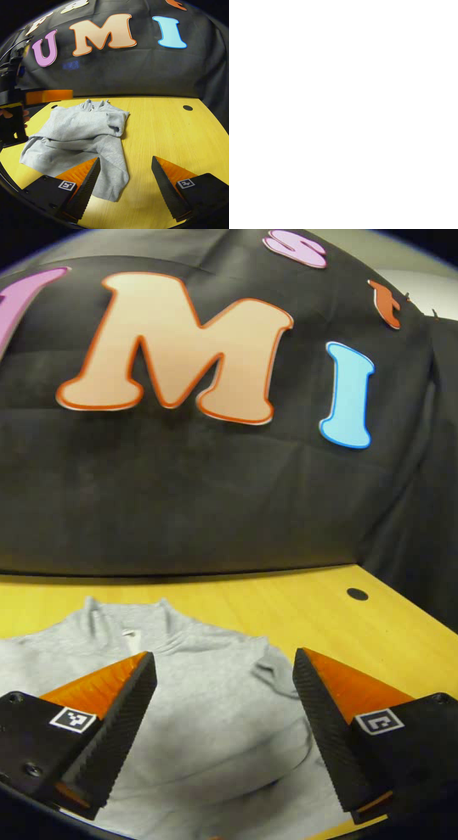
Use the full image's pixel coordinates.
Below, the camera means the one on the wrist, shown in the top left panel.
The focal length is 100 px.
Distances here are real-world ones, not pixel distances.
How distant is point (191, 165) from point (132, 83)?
512mm

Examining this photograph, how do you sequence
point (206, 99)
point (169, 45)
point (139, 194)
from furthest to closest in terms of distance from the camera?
point (206, 99)
point (169, 45)
point (139, 194)

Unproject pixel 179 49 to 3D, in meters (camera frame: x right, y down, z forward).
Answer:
(0.327, -0.401, 0.348)

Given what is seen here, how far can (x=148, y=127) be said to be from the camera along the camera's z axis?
1.139 ft

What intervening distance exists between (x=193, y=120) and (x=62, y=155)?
51.3cm

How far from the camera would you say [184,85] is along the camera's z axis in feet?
1.508

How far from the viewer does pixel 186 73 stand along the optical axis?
413 millimetres

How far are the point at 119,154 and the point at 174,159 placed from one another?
6.04 inches

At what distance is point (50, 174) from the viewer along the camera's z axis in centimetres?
21.3

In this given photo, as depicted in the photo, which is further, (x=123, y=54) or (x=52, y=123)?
(x=123, y=54)

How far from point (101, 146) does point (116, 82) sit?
424mm

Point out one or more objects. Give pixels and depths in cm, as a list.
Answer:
- grey sweatshirt (78, 133): 34.3 cm
- yellow wooden table (176, 140): 27.1 cm

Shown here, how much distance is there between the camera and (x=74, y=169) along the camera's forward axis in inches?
4.03

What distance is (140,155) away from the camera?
0.835 feet

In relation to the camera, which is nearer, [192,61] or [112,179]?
[112,179]

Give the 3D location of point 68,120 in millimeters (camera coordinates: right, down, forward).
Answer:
(-193, 28, 397)

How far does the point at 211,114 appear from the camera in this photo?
0.325m

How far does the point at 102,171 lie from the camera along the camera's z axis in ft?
0.703
